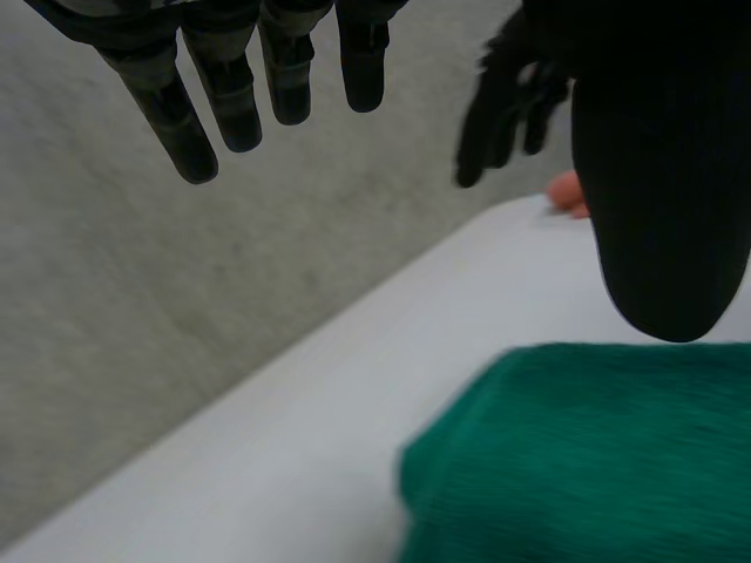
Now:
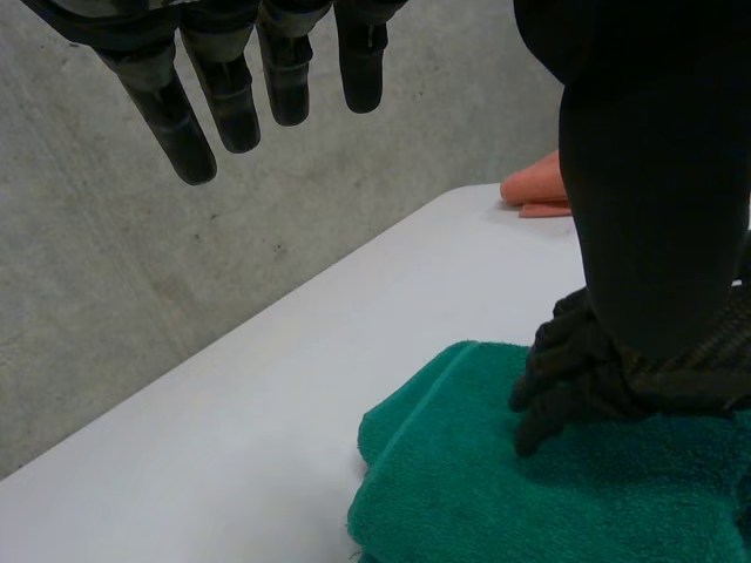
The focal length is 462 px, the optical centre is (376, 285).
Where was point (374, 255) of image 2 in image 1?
[412, 278]
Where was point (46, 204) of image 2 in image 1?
[61, 240]
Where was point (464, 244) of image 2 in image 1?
[510, 254]
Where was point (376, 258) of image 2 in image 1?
[413, 281]
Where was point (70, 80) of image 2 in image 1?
[86, 115]
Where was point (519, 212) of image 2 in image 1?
[570, 215]
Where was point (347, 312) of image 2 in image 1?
[383, 336]
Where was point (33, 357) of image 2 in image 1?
[47, 403]
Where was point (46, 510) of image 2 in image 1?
out of view
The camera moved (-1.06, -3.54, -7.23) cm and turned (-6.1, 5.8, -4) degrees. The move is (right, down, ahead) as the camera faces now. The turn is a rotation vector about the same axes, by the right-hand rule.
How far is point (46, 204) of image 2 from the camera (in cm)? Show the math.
Same point in image 1: (61, 240)
Lens distortion: small
Without the rotation = (61, 240) rotated by (6.1, -5.8, 4) degrees = (-14, 158)
Disparity in x = -14 − 46 = -60 px
Pixels from centre = -14 − 376 = -390 px
Depth = (focal length × move right − pixels from centre × move ahead) / disparity = (462 × (-1.06) − (-390) × (-7.23)) / (-60) = (-489.72 − 2819.7) / (-60) = -3309.42 / (-60) = 55.2 cm
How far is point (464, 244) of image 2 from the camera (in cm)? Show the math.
Same point in image 1: (510, 254)
Lens distortion: small
Without the rotation = (510, 254) rotated by (6.1, -5.8, 4) degrees = (465, 213)
Disparity in y = 213 − 244 = -31 px
Pixels from centre = 213 − 285 = -72 px
Depth = (focal length × move down − pixels from centre × move ahead) / disparity = (462 × (-3.54) − (-72) × (-7.23)) / (-31) = (-1635.48 − 520.56) / (-31) = -2156.04 / (-31) = 69.5 cm
